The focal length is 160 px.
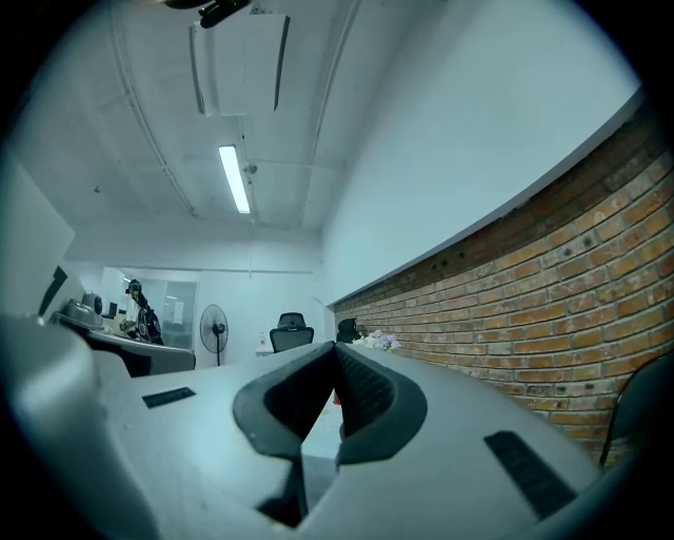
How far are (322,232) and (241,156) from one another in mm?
2052

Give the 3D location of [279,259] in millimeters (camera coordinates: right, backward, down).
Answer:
(-1166, -3127, -149)

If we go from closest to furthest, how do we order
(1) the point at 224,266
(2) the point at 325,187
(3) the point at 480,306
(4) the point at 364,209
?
(3) the point at 480,306, (4) the point at 364,209, (2) the point at 325,187, (1) the point at 224,266

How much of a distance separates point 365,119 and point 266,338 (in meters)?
3.46

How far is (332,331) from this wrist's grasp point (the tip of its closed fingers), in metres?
2.94

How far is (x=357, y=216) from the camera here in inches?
63.52

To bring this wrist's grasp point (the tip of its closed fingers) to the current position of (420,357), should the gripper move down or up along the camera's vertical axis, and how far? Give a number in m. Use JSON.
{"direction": "down", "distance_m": 0.535}

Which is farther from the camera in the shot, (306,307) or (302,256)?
(302,256)

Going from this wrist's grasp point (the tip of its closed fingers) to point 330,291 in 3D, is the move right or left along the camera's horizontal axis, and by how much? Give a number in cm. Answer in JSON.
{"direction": "left", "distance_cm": 10.9}

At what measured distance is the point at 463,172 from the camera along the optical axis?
20.23 inches

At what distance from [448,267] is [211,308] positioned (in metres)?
3.14

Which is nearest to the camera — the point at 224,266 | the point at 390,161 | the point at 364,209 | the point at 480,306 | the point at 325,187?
the point at 480,306

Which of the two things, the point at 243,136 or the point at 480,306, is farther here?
the point at 243,136

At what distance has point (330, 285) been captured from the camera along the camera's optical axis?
104.87 inches

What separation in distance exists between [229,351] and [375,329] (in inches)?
100.36

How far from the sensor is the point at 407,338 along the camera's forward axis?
1.05 meters

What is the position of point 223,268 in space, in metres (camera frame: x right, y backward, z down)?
(-2.236, -2.766, 0.022)

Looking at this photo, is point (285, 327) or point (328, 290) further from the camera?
point (328, 290)

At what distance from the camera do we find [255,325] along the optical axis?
2.58 meters

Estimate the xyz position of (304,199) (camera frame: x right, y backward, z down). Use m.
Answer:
(-0.572, -2.680, -1.198)

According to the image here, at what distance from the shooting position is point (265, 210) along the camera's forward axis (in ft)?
9.62

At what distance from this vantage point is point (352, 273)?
5.695 feet

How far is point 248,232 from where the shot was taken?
10.322 ft

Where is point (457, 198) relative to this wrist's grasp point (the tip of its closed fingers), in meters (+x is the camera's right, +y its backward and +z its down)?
(0.531, -0.459, -0.351)

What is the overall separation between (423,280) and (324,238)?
2.44 metres

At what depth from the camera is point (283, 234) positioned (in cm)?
334.2

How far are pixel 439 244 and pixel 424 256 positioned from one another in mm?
167
